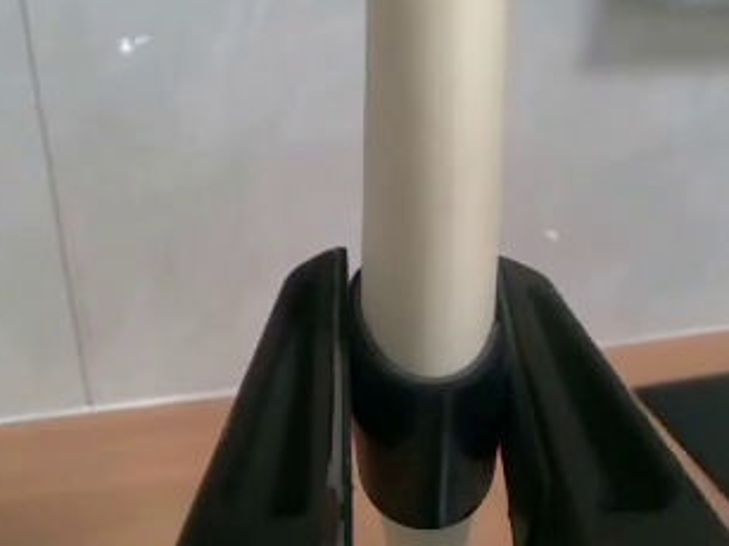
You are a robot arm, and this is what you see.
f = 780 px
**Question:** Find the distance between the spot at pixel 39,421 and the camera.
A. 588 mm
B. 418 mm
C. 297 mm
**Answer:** A

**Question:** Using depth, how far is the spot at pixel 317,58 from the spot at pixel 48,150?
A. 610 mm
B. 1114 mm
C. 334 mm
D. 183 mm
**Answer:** D

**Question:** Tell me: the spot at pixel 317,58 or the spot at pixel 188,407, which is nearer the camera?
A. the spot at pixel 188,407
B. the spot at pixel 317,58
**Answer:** B

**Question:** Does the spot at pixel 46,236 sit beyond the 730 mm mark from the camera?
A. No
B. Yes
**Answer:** A

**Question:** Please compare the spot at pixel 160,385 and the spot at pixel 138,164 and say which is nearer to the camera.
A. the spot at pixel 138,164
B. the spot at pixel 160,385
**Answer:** A

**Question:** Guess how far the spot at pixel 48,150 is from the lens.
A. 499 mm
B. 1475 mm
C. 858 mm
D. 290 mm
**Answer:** A

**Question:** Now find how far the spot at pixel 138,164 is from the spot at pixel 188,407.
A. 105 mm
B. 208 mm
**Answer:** B

